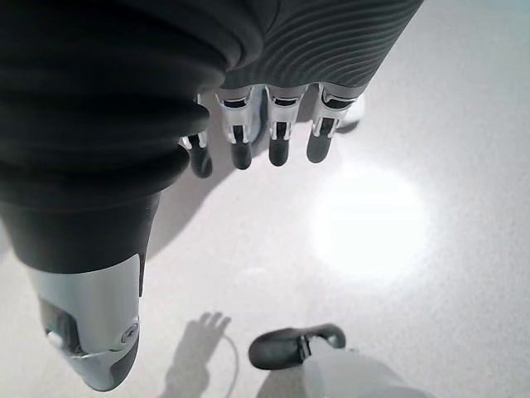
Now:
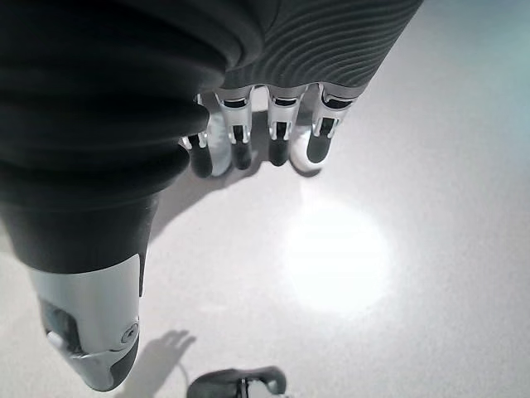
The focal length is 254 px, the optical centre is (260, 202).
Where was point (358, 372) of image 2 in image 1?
[419, 324]
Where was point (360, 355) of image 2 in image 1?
[420, 307]
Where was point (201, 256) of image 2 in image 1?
[244, 224]
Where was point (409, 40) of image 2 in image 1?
out of view
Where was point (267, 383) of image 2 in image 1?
[327, 338]
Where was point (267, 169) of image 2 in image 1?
[301, 129]
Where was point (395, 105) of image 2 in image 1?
[436, 40]
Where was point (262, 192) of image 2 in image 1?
[298, 154]
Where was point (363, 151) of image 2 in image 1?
[405, 95]
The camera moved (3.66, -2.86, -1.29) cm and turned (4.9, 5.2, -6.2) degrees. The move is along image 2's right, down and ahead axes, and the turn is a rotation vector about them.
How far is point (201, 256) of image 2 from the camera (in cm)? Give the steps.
Match in image 1: (244, 224)
Lens distortion: small
With the camera's turn undone = (244, 224) rotated by (-4.9, -5.2, 6.2) degrees = (217, 243)
Shift in x = 217 − 201 = 16 px
Pixels from centre = 217 − 260 = -43 px
Depth = (focal length × move right − pixels from centre × move ahead) / shift = (254 × 3.66 − (-43) × (-1.29)) / 16 = (929.64 − 55.47) / 16 = 874.17 / 16 = 54.6 cm
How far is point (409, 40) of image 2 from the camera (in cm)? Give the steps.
Match in image 1: out of view, so can't triangulate
Estimated depth ≈ 73.7 cm
